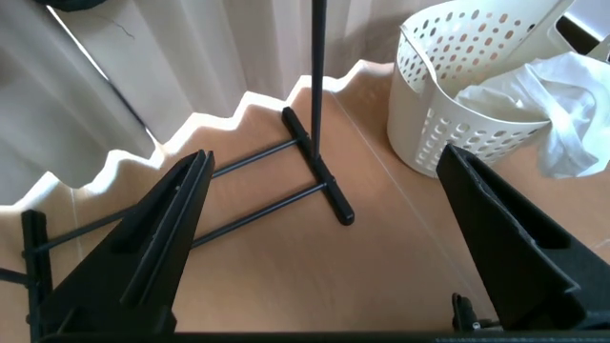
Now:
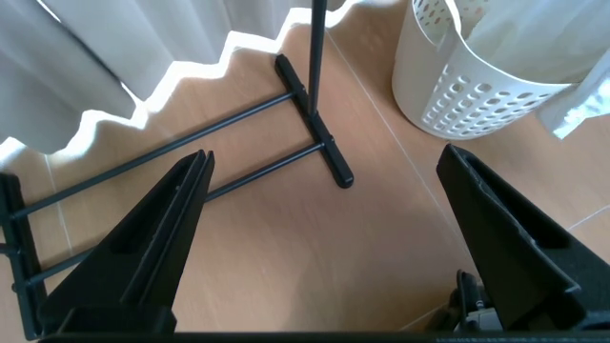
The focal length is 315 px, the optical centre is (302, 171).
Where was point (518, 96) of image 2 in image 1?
[495, 134]
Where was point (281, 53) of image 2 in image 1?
[288, 106]
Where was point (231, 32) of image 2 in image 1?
[246, 92]
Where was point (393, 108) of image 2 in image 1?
[390, 153]
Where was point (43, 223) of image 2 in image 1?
[62, 258]
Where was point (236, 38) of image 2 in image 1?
[251, 97]
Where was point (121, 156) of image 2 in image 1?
[140, 195]
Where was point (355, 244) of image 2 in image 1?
[357, 279]
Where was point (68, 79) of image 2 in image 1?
[103, 125]
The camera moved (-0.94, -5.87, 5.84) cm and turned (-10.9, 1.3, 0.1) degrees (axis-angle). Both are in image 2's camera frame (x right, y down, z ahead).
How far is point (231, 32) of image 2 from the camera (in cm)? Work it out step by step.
In image 1: (246, 92)
Lens distortion: small
With the camera's turn undone = (246, 92) rotated by (10.9, -1.3, -0.1) degrees = (234, 24)
Parallax in y = 24 - 32 = -8 px, too small to triangulate
Depth ≈ 87.6 cm
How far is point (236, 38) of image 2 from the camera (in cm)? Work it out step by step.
In image 1: (251, 97)
Lens distortion: small
With the camera's turn undone = (251, 97) rotated by (10.9, -1.3, -0.1) degrees = (240, 30)
Parallax in y = 30 - 38 = -8 px, too small to triangulate
Depth ≈ 88.7 cm
